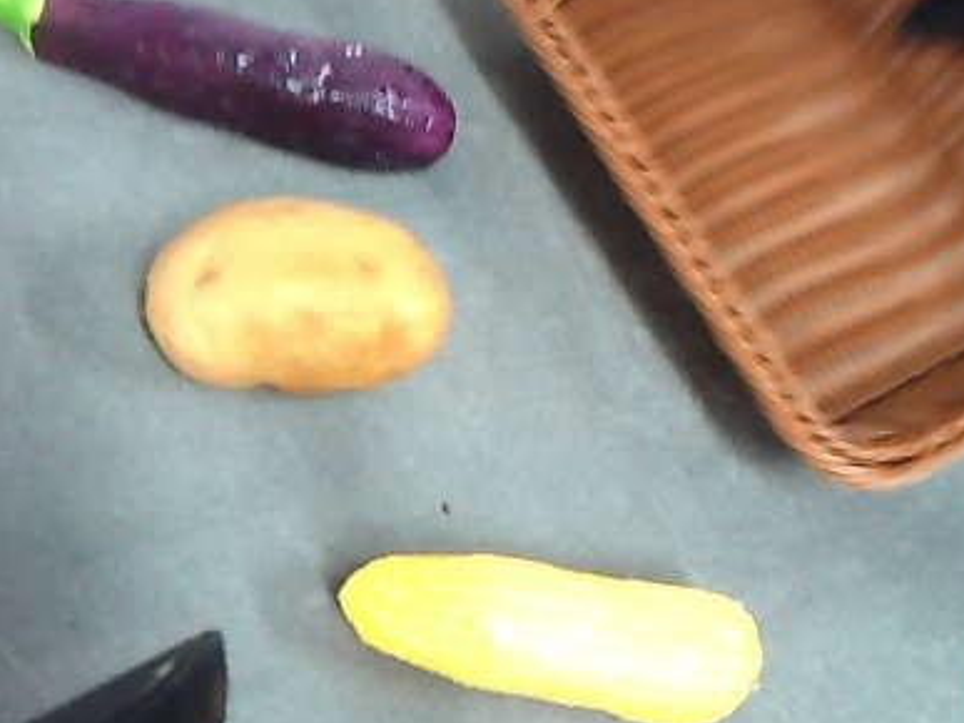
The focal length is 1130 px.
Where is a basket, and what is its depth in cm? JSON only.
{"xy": [900, 230], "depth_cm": 52.0}
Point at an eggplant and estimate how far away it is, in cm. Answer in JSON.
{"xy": [335, 100], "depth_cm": 41.1}
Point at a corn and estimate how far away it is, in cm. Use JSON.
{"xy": [651, 654], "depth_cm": 34.3}
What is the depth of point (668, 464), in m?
0.432
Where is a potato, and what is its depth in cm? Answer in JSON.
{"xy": [302, 295], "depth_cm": 34.6}
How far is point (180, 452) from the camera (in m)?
0.362
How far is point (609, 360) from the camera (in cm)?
44.5
